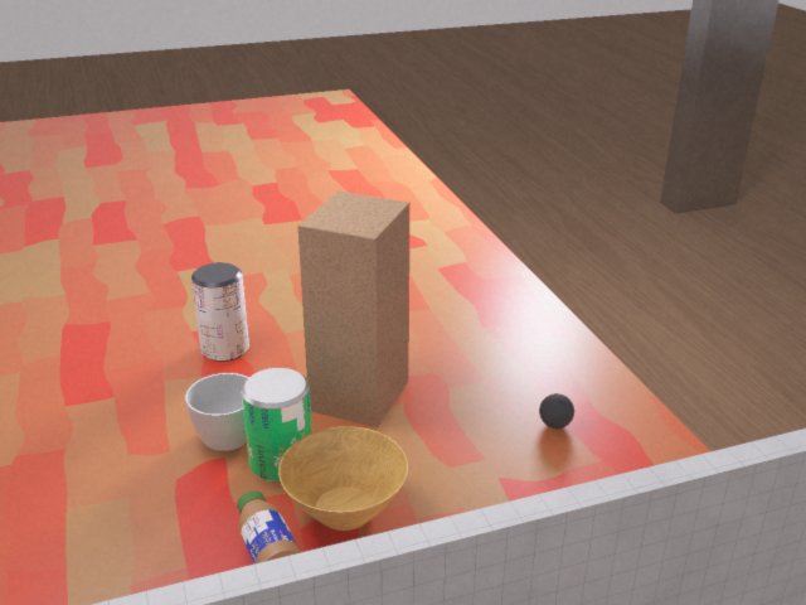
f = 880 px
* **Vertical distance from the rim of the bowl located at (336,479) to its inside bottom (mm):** 56 mm
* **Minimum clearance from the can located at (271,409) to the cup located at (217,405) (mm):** 9 mm
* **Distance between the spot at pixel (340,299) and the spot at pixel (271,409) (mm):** 151 mm
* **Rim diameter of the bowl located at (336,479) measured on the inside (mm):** 132 mm
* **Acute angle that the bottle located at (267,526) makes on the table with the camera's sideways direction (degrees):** 64°
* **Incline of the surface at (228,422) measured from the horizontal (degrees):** 86°
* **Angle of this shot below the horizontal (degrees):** 30°
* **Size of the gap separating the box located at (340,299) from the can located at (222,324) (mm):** 137 mm
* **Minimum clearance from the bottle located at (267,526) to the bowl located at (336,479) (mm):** 19 mm
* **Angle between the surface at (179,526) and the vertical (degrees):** 90°
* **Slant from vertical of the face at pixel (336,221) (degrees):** 90°
